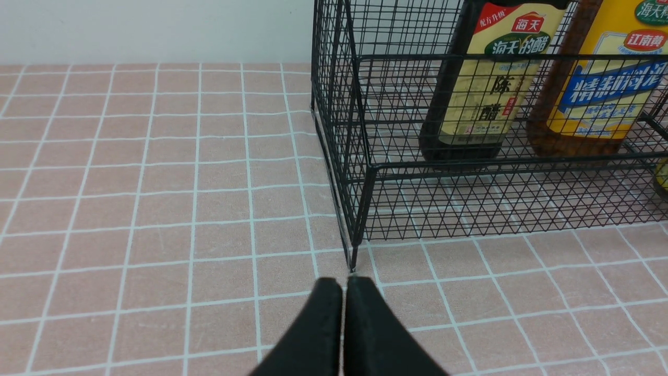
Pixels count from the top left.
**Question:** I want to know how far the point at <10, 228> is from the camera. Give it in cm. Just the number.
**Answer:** 37.8

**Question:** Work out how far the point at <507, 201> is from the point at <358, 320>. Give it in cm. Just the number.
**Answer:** 39.2

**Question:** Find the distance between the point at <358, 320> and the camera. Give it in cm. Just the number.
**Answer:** 9.2

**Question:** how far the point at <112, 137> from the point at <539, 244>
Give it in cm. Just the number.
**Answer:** 41.4

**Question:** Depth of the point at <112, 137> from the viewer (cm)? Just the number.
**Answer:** 46.7

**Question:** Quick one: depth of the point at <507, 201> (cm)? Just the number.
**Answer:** 45.0

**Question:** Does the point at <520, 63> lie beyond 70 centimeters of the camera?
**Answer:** No

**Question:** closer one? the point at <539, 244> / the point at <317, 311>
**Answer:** point at <317, 311>

